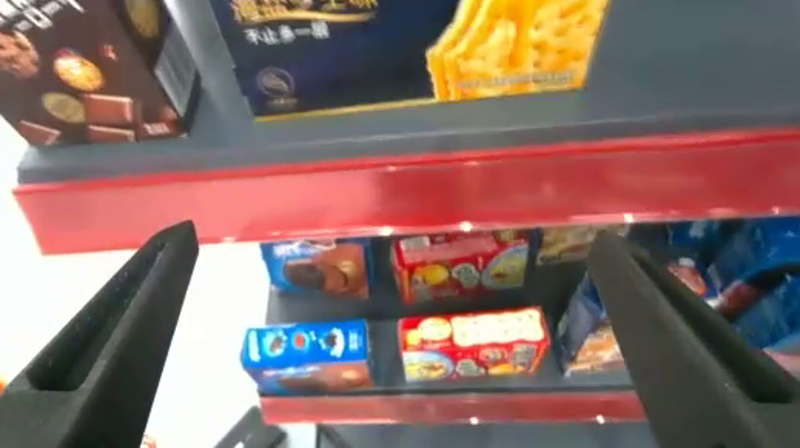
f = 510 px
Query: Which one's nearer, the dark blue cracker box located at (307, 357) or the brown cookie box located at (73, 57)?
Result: brown cookie box
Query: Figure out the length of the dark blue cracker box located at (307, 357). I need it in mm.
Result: 130
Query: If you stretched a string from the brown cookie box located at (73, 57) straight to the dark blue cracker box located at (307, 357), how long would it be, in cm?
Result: 35.8
